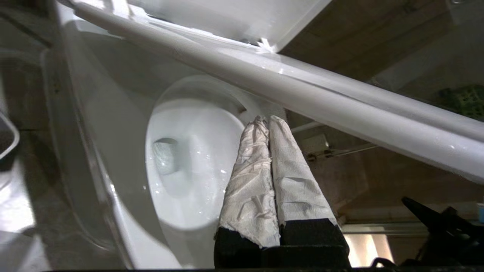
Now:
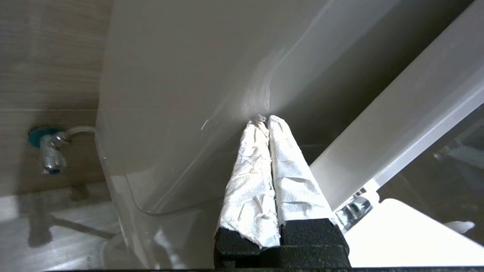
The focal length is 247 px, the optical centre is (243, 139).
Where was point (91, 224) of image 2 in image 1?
[36, 31]
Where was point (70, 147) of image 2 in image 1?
out of view
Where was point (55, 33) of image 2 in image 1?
out of view
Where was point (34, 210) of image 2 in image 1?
out of view
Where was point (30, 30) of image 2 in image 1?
out of view
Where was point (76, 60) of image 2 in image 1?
out of view
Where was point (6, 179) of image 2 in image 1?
out of view
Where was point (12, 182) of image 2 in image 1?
out of view
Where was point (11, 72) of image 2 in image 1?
out of view
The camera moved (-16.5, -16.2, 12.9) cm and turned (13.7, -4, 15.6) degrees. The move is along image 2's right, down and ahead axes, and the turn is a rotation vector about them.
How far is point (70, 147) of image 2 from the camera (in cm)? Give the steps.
In image 1: out of view, so can't triangulate
Estimated depth ≈ 45.7 cm
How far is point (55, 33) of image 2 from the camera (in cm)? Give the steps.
In image 1: out of view, so can't triangulate
Estimated depth ≈ 29.3 cm
